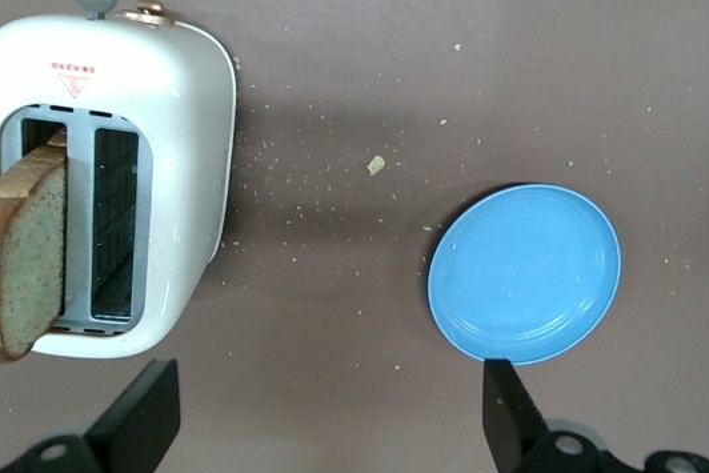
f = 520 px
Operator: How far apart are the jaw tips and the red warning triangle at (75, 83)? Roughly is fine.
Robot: The fingertips are 0.23 m from the red warning triangle at (75, 83).
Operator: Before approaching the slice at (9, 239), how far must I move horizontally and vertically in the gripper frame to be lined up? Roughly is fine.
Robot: The in-plane displacement from the gripper axis to the slice at (9, 239) amounts to 0.17 m to the left and 0.02 m up.
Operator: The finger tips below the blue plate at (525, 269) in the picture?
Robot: Yes.
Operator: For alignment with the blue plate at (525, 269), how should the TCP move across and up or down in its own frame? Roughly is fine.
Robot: In the gripper's frame, pointing the fingers straight at the blue plate at (525, 269) calls for a shift of 0.17 m to the right and 0.07 m down.
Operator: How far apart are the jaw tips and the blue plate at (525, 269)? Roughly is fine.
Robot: The fingertips are 0.41 m from the blue plate at (525, 269).
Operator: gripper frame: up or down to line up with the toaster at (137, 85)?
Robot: In gripper coordinates, the vertical direction toward the toaster at (137, 85) is up.
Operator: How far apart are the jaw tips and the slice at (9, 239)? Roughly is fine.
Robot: The fingertips are 0.19 m from the slice at (9, 239).
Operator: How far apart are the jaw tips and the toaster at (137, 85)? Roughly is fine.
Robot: The fingertips are 0.21 m from the toaster at (137, 85).
